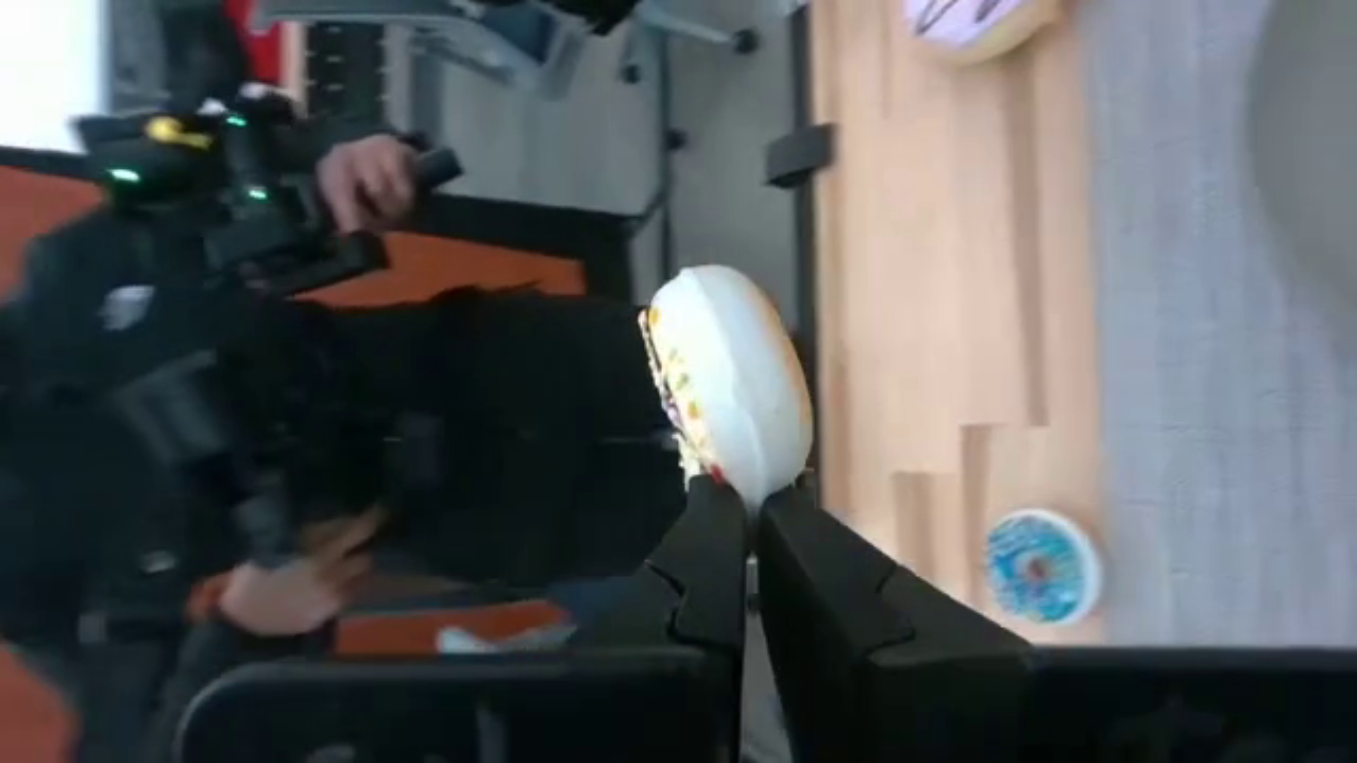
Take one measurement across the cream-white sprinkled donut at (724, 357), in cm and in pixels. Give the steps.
Physical size ≈ 2.0 cm
Edge pixels: (666, 409), (795, 360)
Size in the image = √((795 − 666)² + (409 − 360)²) = 138 px
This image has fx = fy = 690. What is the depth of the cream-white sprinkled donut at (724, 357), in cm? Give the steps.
Distance from the camera = focal length × physical size ÷ size in the image = 690 × 2.0 ÷ 138 = 10.0 cm
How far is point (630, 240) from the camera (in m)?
2.331
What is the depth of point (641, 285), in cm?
231.8
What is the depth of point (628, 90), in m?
2.341
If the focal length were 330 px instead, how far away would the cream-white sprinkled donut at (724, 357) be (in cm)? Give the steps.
Distance from the camera = focal length × physical size ÷ size in the image = 330 × 2.0 ÷ 138 = 4.8 cm
